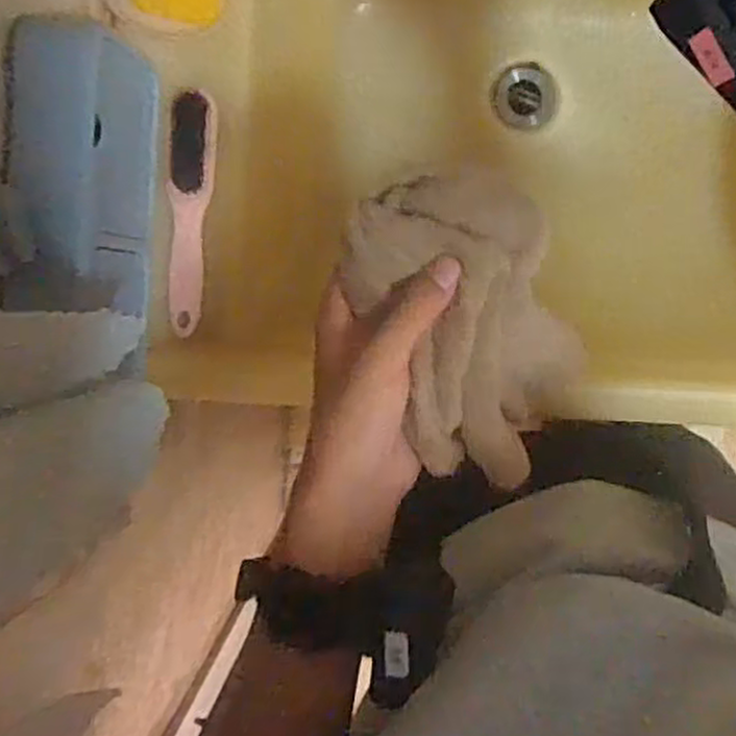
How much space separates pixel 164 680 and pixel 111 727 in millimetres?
131

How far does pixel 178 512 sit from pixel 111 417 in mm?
472

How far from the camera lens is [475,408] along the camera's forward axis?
386 mm

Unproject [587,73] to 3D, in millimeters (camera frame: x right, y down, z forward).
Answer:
(218, -292, 718)

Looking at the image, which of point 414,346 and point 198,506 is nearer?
point 414,346

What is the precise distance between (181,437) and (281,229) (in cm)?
27.9

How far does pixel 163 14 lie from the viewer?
57.4 cm

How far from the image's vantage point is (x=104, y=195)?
0.484 m

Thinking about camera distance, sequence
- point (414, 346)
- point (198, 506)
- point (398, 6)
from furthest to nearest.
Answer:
point (198, 506)
point (398, 6)
point (414, 346)

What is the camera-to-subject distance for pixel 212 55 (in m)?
0.598

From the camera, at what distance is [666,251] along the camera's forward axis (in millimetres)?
771

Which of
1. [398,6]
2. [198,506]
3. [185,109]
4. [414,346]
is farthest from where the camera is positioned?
[198,506]

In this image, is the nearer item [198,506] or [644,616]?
[644,616]

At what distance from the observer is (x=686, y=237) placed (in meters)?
0.756

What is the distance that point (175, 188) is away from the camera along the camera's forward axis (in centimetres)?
60.4

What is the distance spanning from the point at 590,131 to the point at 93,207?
49.4 cm

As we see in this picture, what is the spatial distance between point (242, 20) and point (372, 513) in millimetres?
415

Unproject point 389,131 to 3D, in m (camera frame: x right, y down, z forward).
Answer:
(0.026, -0.240, 0.761)

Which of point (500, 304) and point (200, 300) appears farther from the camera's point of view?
point (200, 300)

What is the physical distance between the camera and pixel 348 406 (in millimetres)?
377

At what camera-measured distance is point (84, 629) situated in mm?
650

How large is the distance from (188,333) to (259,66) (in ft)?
0.728

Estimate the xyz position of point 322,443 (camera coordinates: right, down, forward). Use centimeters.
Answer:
(-1.9, 3.5, 38.6)
